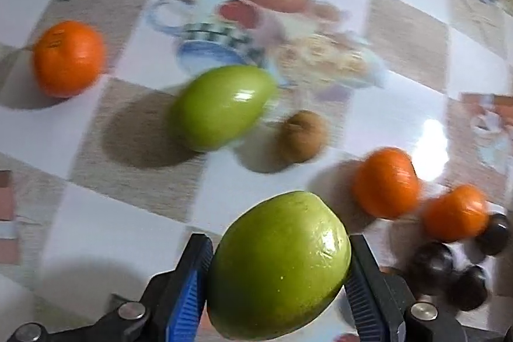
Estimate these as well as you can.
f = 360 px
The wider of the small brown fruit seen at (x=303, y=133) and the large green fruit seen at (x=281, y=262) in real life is the large green fruit.
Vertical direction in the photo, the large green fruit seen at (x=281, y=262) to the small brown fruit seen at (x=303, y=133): up.
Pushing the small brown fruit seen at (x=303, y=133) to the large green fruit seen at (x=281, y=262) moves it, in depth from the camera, closer
